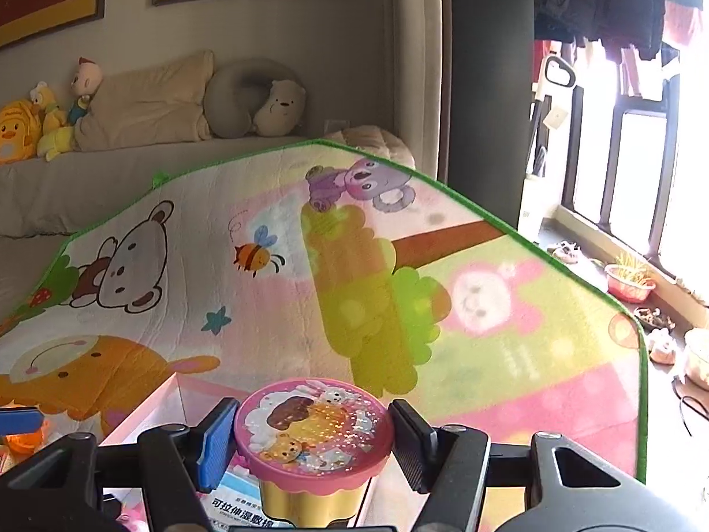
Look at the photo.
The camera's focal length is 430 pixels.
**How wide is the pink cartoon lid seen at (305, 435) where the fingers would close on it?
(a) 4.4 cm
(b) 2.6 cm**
(a)

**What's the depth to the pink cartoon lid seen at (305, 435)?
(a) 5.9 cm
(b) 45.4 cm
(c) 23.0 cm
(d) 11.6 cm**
(d)

